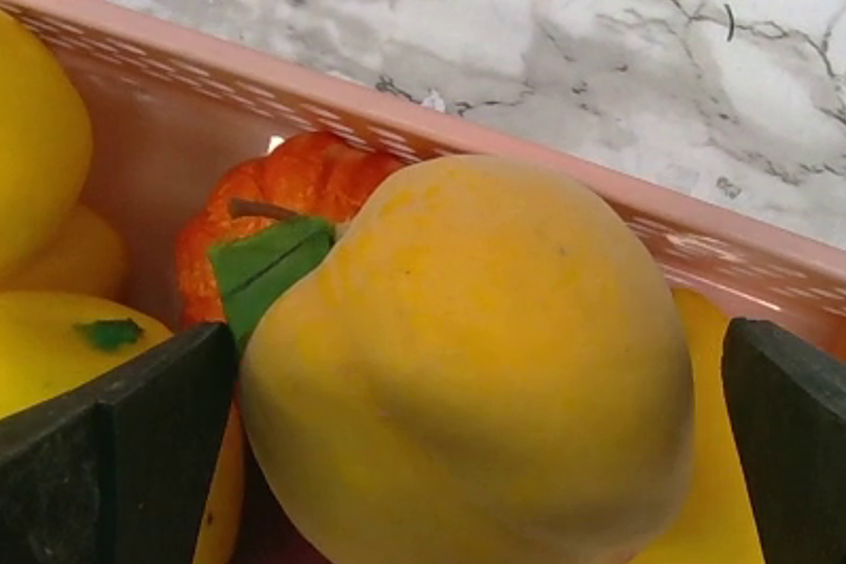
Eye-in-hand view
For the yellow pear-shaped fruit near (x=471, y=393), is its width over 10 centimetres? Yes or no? no
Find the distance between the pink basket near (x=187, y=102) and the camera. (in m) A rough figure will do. 0.25 metres
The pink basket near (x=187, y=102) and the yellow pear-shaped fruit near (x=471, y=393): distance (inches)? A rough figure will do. 7 inches
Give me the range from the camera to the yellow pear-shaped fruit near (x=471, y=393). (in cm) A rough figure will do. 12 centimetres
